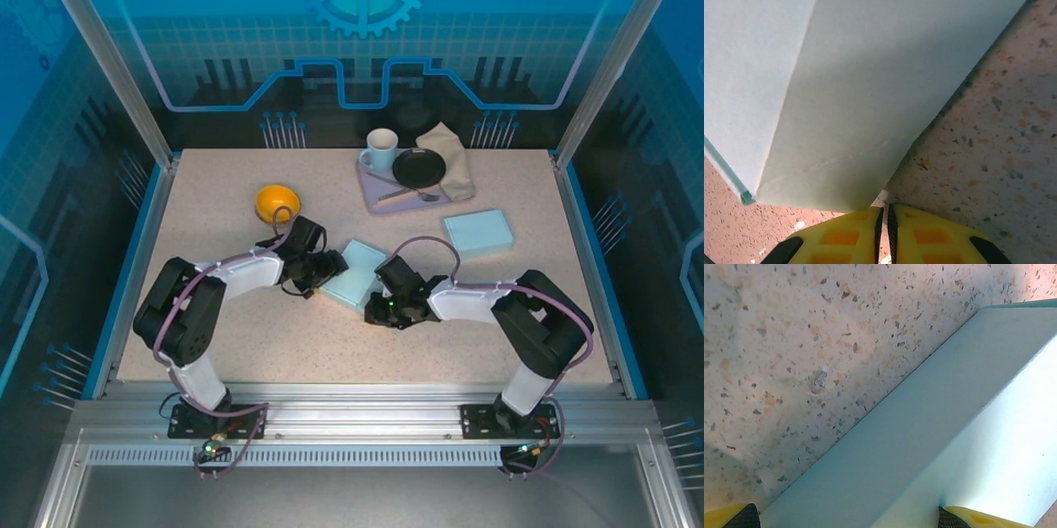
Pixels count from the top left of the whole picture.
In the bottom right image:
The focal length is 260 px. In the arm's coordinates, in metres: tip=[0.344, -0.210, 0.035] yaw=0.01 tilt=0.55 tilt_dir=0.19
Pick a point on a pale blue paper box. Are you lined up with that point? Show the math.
Pale blue paper box: pixel (911, 436)
Going straight down, the gripper lands at: (847, 518)
Offset right in the image ≈ 0.025 m
Offset up in the image ≈ 0.028 m
Image right, in the arm's axes = (cos(yaw), sin(yaw)) = (cos(0.01), sin(0.01)) = (1.000, 0.010)
Image up, in the arm's axes = (-sin(yaw), cos(yaw)) = (-0.010, 1.000)
Move = offset right × image right + offset up × image up = 0.025 × (1.000, 0.010) + 0.028 × (-0.010, 1.000) = (0.025, 0.028) m
New position = tip + move = (0.344, -0.210) + (0.025, 0.028) = (0.369, -0.182) m
Distance to move = √(0.025² + 0.028²) = 0.038 m
Lined up (within 0.02 m)? 0.038 ≥ 0.02, so no
